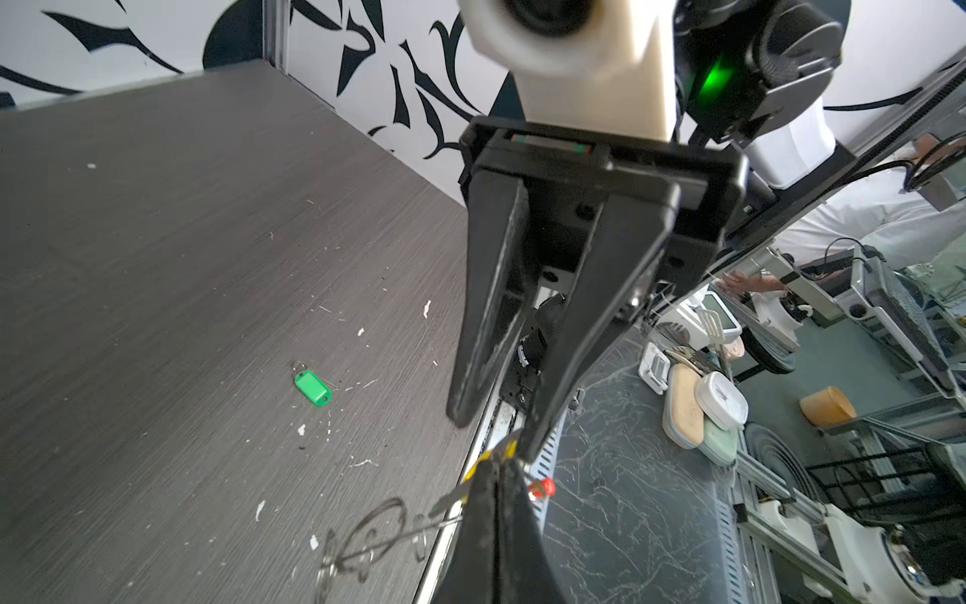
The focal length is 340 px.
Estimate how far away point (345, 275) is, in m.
0.52
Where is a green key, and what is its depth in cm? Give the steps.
Pixel: (310, 384)
Edges: (297, 372), (327, 402)
Size in the image = sqrt((327 - 297)^2 + (402 - 372)^2) = 42 px
Actual size: about 5.0 cm
Distance = focal length * actual size / size in the image = 340 * 5.0 / 42 = 40.5 cm
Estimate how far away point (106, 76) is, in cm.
51.4
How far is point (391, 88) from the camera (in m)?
0.72
